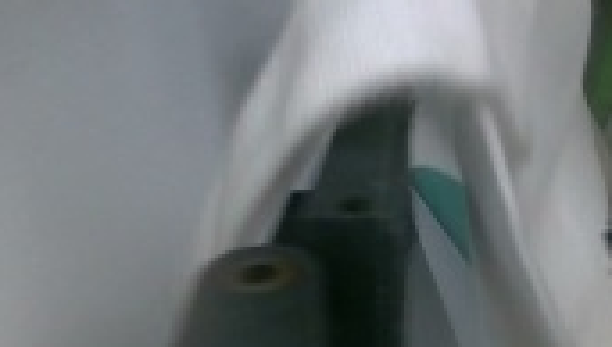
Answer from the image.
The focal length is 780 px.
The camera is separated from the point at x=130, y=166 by 31.7 centimeters.
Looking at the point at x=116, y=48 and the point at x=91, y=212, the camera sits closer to the point at x=91, y=212.
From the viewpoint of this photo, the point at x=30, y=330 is 28.4 centimeters away.
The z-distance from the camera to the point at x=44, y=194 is 31.4 centimeters.
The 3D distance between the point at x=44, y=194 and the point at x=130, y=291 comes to 5.7 centimeters.
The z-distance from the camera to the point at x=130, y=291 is 28.6 centimeters.
